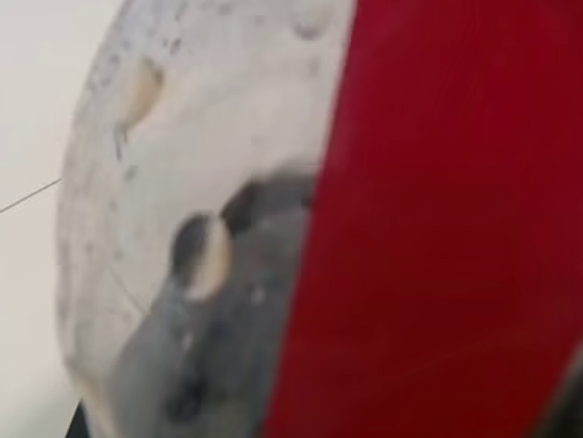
In this photo, of the spot at column 131, row 293 and the spot at column 387, row 342, the more distant one is the spot at column 131, row 293.
Along the camera's viewing axis, the spot at column 312, row 399 is 0.08 meters out.
The spot at column 310, row 398 and the spot at column 7, row 198 differ in depth, and the closer of them is the spot at column 310, row 398.
Along the camera's viewing axis, the spot at column 236, row 77 is 0.15 meters out.
distance from the spot at column 7, row 198 to the spot at column 131, row 293 is roughly 0.17 meters
In camera coordinates, the spot at column 286, row 410 has a depth of 0.08 meters.
